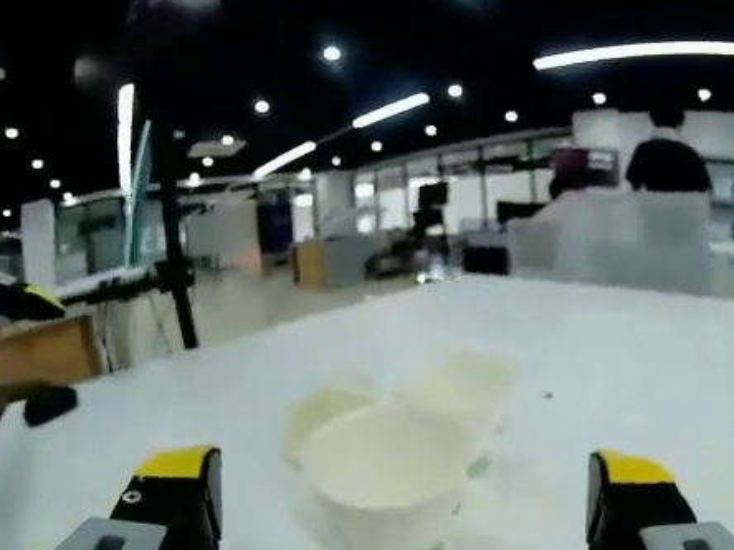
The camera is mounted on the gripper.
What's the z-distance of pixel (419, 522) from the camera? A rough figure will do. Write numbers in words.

eleven centimetres

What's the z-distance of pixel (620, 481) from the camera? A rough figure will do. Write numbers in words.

six centimetres

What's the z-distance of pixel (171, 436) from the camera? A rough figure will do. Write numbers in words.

twenty-eight centimetres

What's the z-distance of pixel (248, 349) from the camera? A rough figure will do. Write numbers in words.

fifty-four centimetres

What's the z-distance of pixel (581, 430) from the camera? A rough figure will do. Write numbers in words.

twenty-three centimetres

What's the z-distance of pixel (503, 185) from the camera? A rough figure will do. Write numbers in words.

five hundred thirty-five centimetres

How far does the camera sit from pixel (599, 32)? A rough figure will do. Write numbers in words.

two hundred twenty centimetres

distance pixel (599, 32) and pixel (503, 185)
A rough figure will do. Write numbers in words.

three hundred twenty-eight centimetres

